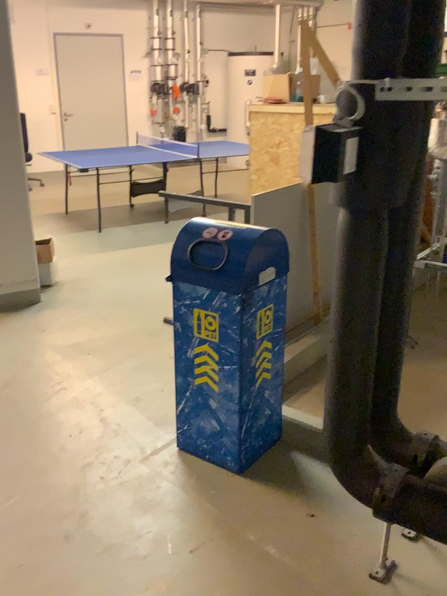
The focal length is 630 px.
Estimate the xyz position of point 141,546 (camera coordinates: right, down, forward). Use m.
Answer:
(-0.31, 0.93, 2.34)

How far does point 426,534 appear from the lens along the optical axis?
2.02 m

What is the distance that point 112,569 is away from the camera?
222 cm

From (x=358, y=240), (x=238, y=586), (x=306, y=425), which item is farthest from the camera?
(x=306, y=425)

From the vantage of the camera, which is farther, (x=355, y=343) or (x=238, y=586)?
(x=238, y=586)

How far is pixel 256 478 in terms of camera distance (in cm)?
274

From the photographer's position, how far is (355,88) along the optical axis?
1.67 m

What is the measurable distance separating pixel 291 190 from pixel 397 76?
2.14 m

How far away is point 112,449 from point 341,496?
1067mm

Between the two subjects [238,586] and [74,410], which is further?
[74,410]

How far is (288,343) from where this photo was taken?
155 inches

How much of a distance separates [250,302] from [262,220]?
55.7 inches

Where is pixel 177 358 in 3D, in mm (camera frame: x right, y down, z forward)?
(-212, 273, 2835)

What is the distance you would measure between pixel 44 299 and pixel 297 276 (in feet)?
6.47

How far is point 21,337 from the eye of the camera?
4127 millimetres

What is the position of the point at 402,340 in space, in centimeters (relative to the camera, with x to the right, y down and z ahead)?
(64, 15, 226)

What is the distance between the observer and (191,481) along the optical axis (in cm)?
271

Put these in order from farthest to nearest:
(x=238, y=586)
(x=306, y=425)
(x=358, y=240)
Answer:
(x=306, y=425), (x=238, y=586), (x=358, y=240)

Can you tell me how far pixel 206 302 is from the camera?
259 cm

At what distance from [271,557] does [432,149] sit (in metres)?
2.26

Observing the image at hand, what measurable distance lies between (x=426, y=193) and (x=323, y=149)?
105 inches

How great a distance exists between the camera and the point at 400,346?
223 centimetres
